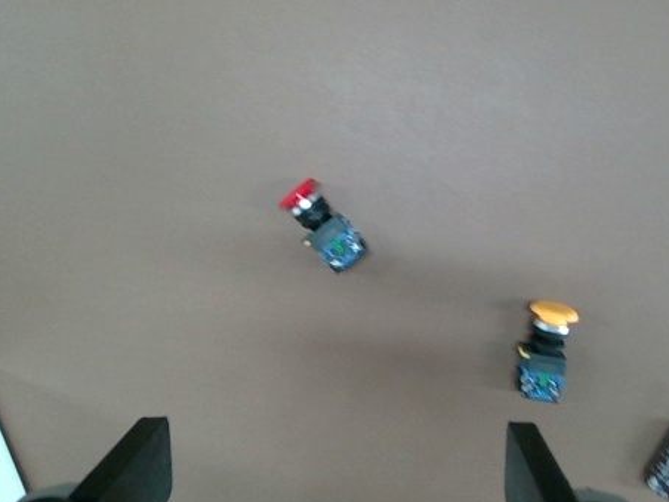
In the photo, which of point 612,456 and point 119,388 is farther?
point 119,388

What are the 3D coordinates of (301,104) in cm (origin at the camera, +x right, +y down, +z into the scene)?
(-2.8, -12.7, 49.6)

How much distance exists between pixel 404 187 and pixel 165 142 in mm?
216

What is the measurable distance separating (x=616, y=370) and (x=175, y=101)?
1.497 feet

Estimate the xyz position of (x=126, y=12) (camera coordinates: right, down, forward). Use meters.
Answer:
(-0.181, -0.209, 0.506)

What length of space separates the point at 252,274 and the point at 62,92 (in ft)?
0.77

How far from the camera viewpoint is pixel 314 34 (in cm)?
48.6

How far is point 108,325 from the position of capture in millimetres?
548

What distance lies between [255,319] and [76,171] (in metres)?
0.21

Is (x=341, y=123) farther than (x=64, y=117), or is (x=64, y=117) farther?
(x=64, y=117)

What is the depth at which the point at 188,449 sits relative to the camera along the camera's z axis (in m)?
0.56

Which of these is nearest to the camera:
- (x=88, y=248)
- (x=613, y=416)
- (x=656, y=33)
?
(x=656, y=33)

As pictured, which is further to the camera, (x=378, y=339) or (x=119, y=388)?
(x=119, y=388)

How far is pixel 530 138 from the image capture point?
0.47 m

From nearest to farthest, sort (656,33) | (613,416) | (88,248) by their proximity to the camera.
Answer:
(656,33) < (613,416) < (88,248)

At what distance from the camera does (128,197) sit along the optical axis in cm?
52.9

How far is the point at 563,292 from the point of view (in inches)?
19.20

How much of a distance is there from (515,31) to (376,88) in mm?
126

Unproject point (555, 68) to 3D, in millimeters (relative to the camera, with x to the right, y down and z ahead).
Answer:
(186, -154, 462)

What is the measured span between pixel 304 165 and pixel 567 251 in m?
0.24

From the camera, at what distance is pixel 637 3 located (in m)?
0.45

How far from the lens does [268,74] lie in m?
0.50

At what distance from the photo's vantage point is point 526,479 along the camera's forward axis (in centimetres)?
12.6
